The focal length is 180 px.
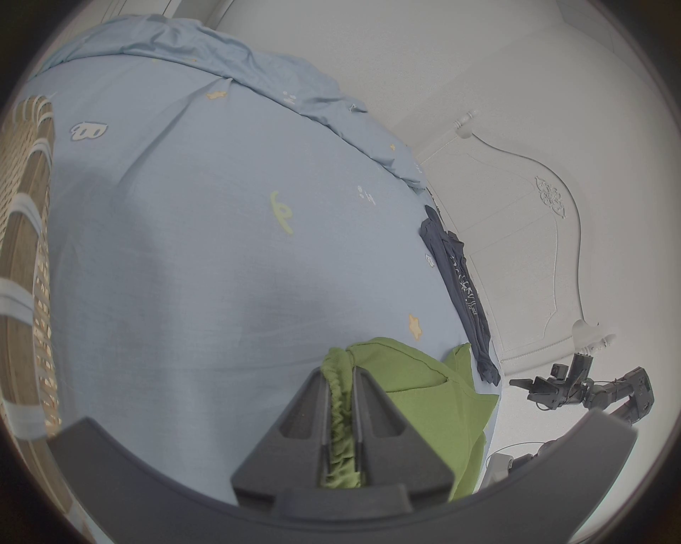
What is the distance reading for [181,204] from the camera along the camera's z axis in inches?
4.15

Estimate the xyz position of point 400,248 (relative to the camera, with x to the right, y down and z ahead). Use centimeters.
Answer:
(10.9, -4.4, 32.5)

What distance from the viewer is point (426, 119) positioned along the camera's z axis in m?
1.069

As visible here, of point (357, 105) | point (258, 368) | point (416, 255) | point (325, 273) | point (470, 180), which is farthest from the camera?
point (470, 180)

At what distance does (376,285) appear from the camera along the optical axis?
0.224 m

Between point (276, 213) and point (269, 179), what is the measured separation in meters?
0.049

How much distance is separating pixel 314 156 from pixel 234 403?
0.319 m

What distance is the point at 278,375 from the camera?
4.24 inches

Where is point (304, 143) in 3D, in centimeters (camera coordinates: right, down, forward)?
(-5.9, -21.3, 26.5)

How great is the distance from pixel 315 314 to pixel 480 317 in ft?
2.244

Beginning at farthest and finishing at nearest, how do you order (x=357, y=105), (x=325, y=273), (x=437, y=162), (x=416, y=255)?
(x=437, y=162), (x=357, y=105), (x=416, y=255), (x=325, y=273)

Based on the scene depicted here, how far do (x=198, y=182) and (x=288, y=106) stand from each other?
0.325 meters

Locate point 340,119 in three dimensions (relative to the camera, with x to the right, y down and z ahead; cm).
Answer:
(0.0, -38.8, 38.4)

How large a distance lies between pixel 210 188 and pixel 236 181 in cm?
2.8

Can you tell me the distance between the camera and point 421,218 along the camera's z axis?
56.1 centimetres

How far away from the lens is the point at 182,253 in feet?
0.318

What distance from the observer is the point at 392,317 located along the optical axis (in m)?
0.220

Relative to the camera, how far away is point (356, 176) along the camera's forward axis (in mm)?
343

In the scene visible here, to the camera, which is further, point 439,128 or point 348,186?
point 439,128

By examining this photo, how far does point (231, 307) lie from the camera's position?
4.21 inches

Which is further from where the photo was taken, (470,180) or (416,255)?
(470,180)

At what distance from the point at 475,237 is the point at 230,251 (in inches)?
40.18

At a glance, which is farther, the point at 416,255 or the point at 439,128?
the point at 439,128
